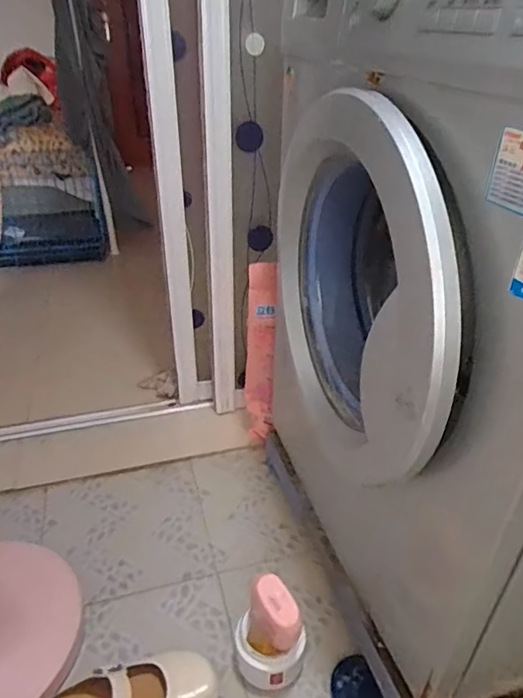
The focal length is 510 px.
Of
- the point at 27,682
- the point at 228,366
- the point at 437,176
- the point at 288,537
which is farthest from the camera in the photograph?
the point at 228,366

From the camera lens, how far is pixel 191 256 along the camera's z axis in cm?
114.0

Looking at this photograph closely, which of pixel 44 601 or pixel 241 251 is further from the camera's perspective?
pixel 241 251

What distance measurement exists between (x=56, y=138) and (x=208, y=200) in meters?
1.51

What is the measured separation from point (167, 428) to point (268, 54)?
84.0 cm

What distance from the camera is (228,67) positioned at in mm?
928

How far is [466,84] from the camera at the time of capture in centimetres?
38.9

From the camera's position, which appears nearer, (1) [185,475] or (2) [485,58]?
(2) [485,58]

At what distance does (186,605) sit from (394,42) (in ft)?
2.77

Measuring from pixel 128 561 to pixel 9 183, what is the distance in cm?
171.7

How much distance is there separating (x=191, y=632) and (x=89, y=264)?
1.67 m

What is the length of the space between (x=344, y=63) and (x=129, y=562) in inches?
33.69

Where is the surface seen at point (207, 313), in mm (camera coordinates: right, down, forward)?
(-123, -82, 1176)

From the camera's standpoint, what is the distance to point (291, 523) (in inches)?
39.10

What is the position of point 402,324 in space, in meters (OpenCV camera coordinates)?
(0.122, -0.021, 0.443)

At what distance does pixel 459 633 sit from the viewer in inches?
21.31

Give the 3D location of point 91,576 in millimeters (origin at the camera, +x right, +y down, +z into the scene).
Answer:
(-294, 394, 887)

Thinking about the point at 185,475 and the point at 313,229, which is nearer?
the point at 313,229

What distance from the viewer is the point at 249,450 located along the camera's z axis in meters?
1.22

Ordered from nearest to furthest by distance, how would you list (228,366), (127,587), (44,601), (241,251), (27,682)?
(27,682) → (44,601) → (127,587) → (241,251) → (228,366)

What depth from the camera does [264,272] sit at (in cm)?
102.6

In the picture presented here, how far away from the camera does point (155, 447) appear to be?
4.075ft

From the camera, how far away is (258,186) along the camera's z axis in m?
1.05
